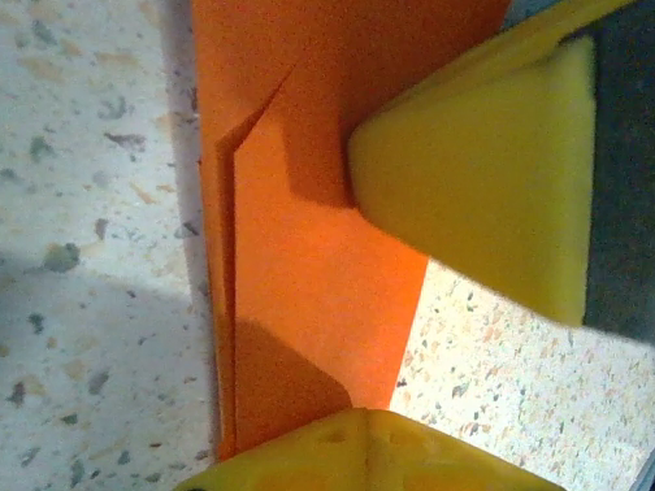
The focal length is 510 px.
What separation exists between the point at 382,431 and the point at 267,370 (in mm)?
21

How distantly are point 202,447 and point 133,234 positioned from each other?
3.3cm

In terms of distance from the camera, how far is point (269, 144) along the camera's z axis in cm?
7.1

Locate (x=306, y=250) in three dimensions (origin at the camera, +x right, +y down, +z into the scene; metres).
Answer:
(-0.003, 0.001, 0.078)

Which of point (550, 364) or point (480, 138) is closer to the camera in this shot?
point (480, 138)

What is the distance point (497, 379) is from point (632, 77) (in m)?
0.09

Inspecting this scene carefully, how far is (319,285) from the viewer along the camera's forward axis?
8.1cm

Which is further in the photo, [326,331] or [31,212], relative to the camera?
[326,331]

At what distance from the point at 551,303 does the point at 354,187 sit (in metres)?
0.04

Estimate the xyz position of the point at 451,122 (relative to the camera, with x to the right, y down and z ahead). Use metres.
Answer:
(0.016, -0.016, 0.063)

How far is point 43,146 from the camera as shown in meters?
0.06

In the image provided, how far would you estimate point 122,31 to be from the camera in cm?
6.0

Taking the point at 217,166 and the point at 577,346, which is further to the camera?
the point at 577,346

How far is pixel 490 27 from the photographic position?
99 mm

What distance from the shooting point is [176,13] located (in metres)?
0.06

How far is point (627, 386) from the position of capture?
19.2 cm

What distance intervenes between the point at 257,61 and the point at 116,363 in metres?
0.04

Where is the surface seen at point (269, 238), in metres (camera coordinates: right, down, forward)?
(-0.008, -0.001, 0.073)

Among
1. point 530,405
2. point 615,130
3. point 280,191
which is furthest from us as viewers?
point 530,405

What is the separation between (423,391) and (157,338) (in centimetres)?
6.1

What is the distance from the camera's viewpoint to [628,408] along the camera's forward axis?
0.20 m

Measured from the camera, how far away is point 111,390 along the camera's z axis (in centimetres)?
6.5

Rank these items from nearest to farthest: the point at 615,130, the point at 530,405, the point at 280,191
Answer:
the point at 615,130 < the point at 280,191 < the point at 530,405
